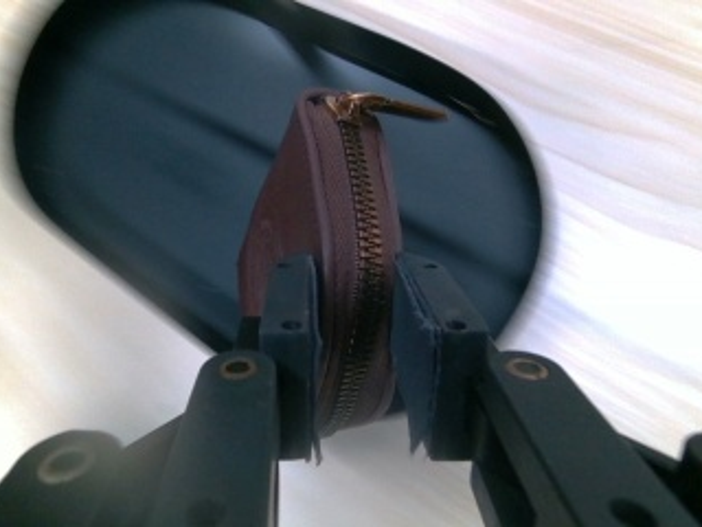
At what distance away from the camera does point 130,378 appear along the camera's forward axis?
0.802ft

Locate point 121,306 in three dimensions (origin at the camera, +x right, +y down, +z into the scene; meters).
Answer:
(-0.125, 0.023, 0.250)

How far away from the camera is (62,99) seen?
0.903 feet

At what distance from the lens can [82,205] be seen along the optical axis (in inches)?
10.44

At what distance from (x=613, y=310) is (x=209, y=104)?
0.213 meters

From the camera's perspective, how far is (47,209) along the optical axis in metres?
0.271

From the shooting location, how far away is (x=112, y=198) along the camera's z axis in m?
0.260

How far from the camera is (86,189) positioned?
26.5 cm

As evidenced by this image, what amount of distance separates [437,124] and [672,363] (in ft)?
0.434

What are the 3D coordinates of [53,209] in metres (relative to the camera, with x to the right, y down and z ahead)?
(-0.177, -0.032, 0.269)

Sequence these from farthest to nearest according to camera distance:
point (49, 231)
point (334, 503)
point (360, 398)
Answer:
point (49, 231)
point (334, 503)
point (360, 398)

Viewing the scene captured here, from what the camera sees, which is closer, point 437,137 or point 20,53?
point 437,137

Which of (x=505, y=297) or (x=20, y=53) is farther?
(x=20, y=53)

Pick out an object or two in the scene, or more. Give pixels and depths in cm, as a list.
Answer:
- brown zip pouch [330, 220]: 11.2 cm

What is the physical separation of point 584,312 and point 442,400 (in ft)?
0.469

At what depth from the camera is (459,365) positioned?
7.7 cm

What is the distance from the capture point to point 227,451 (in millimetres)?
53

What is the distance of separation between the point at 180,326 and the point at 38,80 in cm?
17.0
